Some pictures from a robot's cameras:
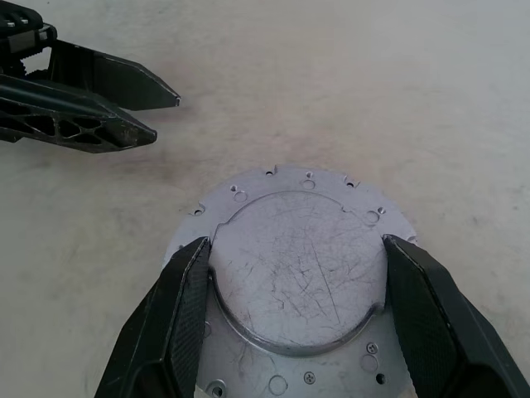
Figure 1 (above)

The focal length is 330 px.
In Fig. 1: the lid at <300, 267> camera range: 10 centimetres
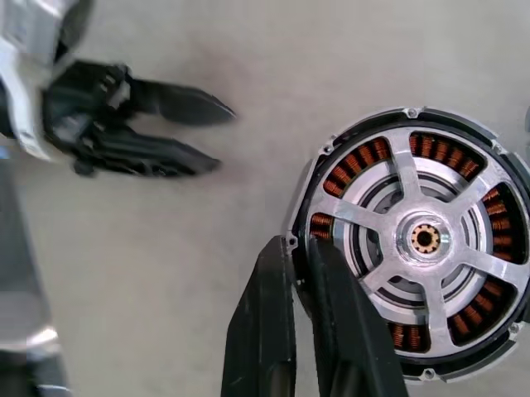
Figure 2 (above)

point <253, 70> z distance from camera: 26 centimetres
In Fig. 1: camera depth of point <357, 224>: 11 centimetres
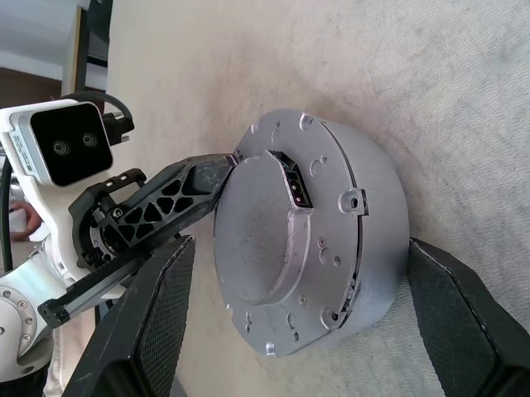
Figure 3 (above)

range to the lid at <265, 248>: 11 centimetres
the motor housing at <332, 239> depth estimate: 9 centimetres
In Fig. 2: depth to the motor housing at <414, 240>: 9 centimetres
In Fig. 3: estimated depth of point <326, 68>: 15 centimetres
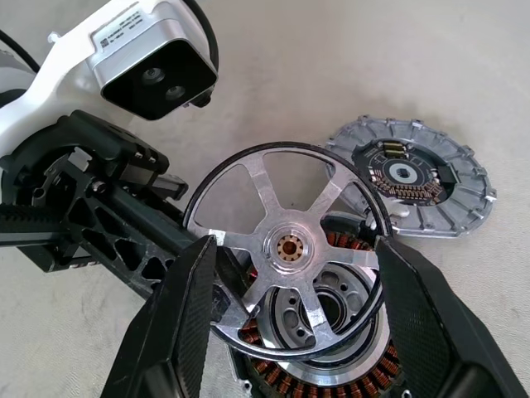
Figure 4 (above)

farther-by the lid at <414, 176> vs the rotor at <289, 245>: 6 centimetres
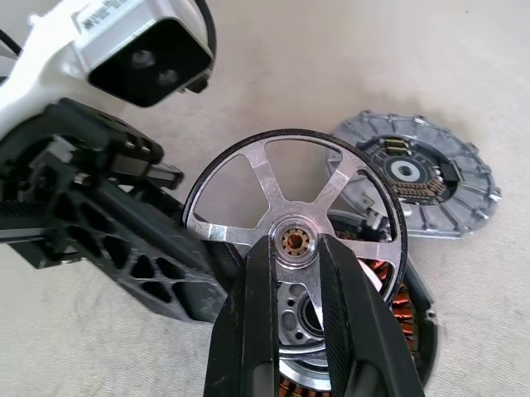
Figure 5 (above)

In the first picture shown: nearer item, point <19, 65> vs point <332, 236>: Point <332, 236>
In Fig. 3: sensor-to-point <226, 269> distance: 13 centimetres
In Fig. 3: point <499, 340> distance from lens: 6 centimetres
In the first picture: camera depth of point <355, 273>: 10 centimetres
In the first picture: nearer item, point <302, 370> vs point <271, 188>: Point <302, 370>
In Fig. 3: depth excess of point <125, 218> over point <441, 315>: 7 centimetres
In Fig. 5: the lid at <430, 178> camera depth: 18 centimetres
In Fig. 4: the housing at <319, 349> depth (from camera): 12 centimetres
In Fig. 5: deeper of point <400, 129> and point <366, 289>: Point <400, 129>
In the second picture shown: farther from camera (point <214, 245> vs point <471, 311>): Point <214, 245>
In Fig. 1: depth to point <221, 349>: 9 centimetres
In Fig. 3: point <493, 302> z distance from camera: 7 centimetres
